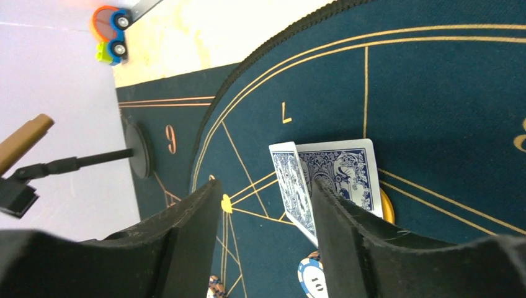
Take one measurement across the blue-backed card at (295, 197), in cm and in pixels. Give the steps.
Physical span ≈ 7.3 cm
Endpoints: (282, 143), (305, 234)
Apparent span = √((305 − 282)² + (234 − 143)²) = 94 px
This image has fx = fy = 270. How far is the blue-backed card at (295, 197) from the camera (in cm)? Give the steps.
Depth = focal length × physical span ÷ apparent span = 270 × 7.3 ÷ 94 = 21.0 cm
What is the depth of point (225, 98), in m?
0.269
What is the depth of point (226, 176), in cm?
29.9
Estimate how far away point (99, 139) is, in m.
0.622
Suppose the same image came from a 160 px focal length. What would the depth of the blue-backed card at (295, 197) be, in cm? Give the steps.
Depth = focal length × physical span ÷ apparent span = 160 × 7.3 ÷ 94 = 12.4 cm
